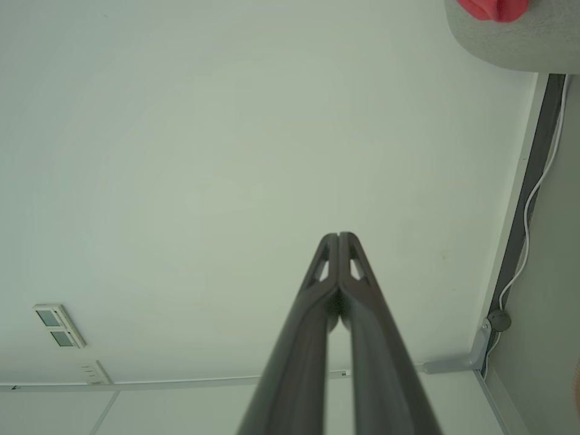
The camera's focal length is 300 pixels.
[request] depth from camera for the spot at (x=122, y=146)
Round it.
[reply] approx. 59 cm
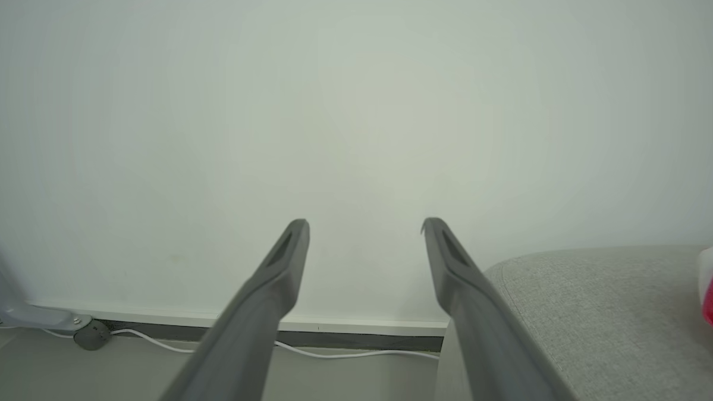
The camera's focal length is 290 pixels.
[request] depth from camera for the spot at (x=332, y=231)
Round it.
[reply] approx. 45 cm
